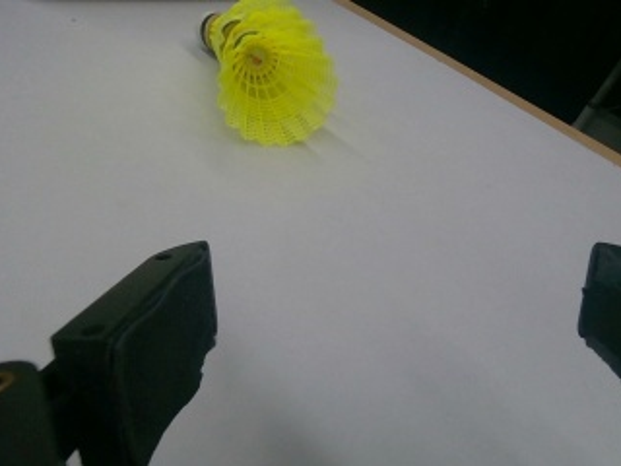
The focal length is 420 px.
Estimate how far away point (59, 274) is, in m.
0.145
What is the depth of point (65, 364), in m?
0.059
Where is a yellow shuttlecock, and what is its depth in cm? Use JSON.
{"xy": [276, 78], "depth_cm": 23.8}
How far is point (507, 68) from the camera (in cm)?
161.1
